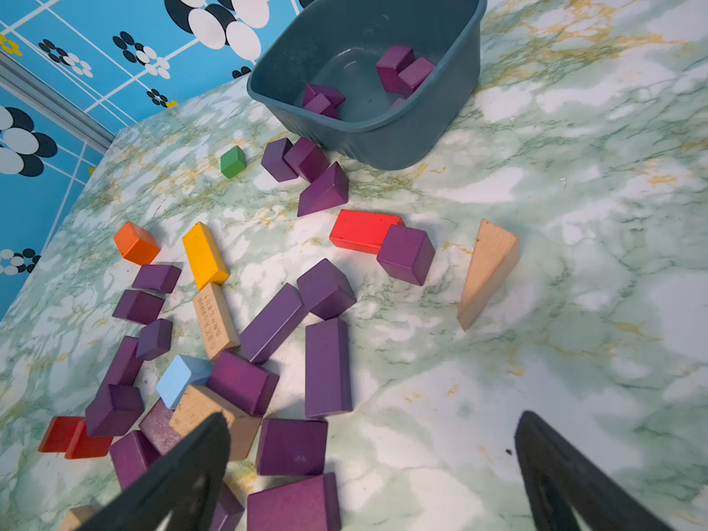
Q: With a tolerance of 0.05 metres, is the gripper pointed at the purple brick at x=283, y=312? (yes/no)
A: No.
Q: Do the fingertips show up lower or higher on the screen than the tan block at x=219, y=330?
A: Lower.
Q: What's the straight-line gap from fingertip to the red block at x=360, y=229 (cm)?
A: 16.9 centimetres.
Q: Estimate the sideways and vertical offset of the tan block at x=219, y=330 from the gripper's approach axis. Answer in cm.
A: Left by 13.0 centimetres, down by 8.1 centimetres.
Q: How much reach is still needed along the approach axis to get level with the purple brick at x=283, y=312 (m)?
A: 0.136 metres.
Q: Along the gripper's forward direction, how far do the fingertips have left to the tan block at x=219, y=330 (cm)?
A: 14.4 centimetres.
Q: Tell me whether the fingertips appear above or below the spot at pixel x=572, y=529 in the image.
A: Above.
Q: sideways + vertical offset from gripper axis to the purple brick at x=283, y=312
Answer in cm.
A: Left by 6.7 centimetres, down by 5.7 centimetres.
